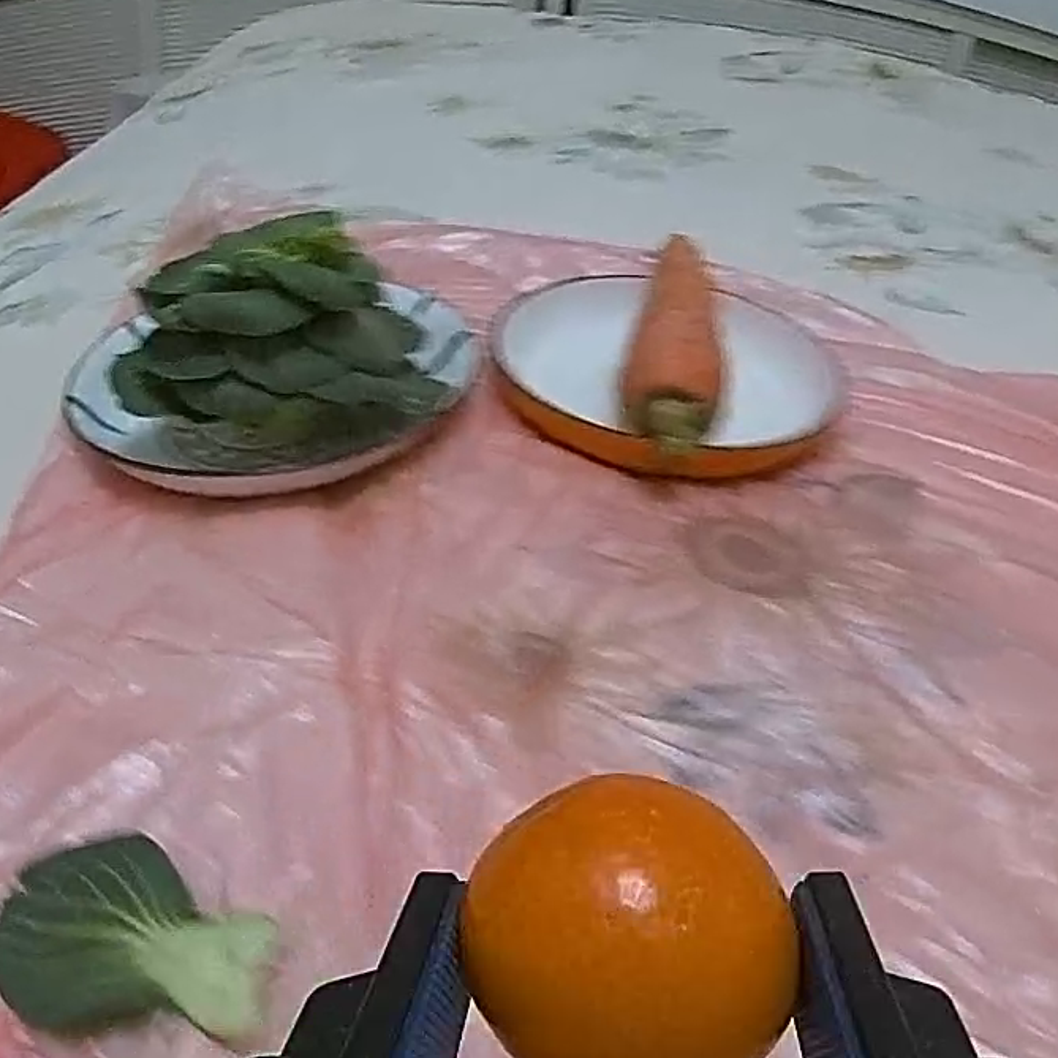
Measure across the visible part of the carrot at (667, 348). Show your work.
Physical span ≈ 4.3 cm
Endpoints: (631, 337), (725, 366)
Span in the image = √((725 − 631)² + (366 − 337)²) = 98 px
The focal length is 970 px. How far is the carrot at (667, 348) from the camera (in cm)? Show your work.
Depth = focal length × physical span ÷ span in the image = 970 × 4.3 ÷ 98 = 42.6 cm
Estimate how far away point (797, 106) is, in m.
0.918
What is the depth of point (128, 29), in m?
1.432
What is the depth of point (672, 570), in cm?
36.5
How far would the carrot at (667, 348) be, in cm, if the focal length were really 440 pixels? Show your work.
Depth = focal length × physical span ÷ span in the image = 440 × 4.3 ÷ 98 = 19.3 cm
